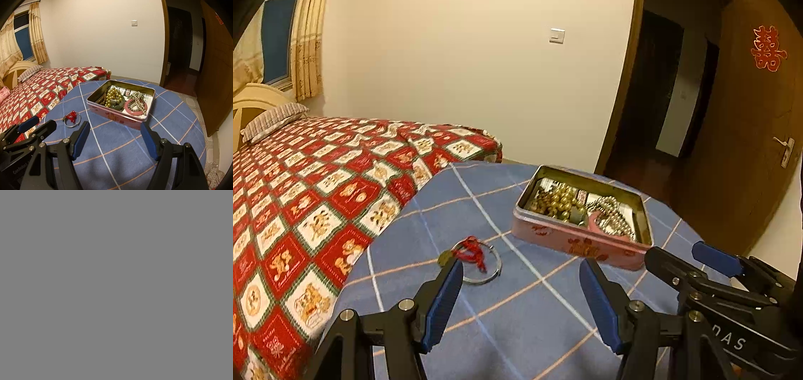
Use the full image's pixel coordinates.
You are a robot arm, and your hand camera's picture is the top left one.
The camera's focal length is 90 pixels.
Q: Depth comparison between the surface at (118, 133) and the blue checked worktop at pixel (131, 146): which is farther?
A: The surface at (118, 133)
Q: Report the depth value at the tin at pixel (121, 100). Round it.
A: 30 cm
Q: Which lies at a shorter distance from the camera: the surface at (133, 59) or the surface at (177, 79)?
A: The surface at (133, 59)
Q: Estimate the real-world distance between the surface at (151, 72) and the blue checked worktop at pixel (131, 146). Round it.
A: 134 cm
